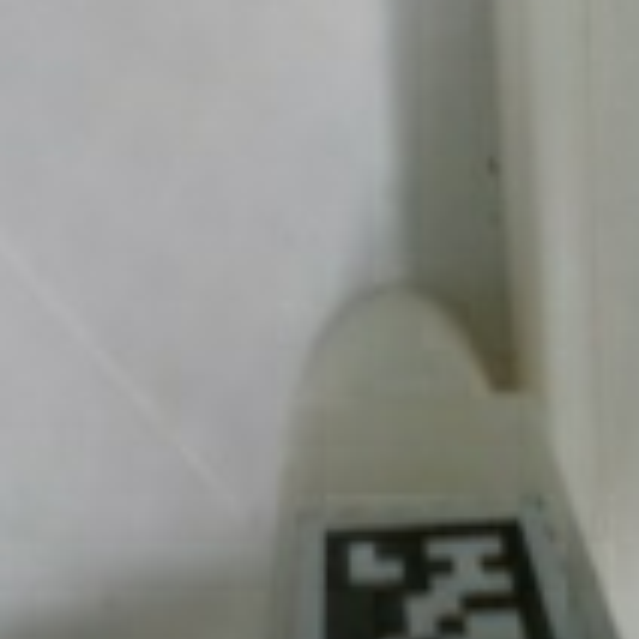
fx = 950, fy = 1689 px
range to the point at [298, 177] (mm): 138
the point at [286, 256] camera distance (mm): 140
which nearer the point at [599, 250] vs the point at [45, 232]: point at [599, 250]
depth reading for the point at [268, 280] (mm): 141
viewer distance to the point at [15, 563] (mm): 146
